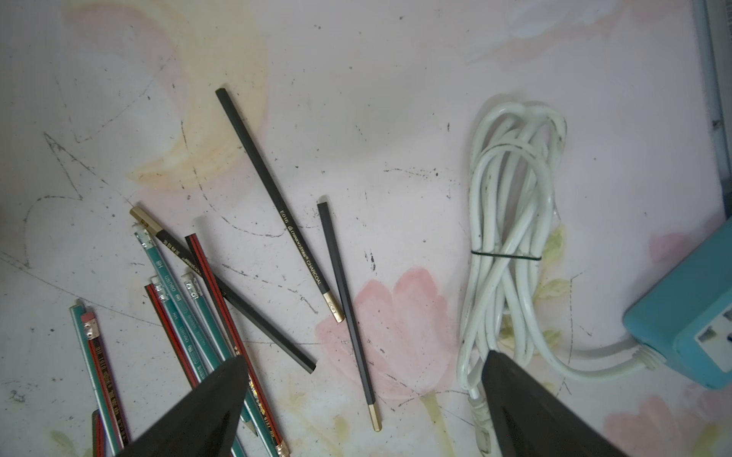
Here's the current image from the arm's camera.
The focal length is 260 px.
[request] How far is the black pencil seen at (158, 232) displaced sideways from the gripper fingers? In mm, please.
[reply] Left by 153 mm
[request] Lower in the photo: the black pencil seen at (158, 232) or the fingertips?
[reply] The fingertips
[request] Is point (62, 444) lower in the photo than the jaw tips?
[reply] Yes
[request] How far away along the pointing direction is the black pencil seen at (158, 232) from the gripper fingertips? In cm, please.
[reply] 10.3 cm
